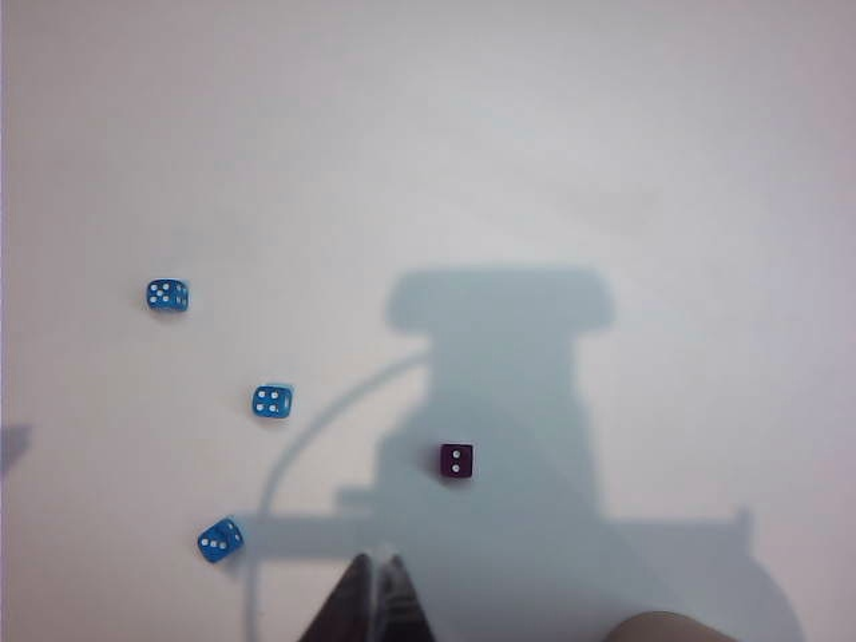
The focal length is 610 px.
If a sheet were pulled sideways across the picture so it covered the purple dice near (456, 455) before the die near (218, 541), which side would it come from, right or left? Right.
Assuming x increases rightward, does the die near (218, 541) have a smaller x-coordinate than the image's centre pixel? Yes.
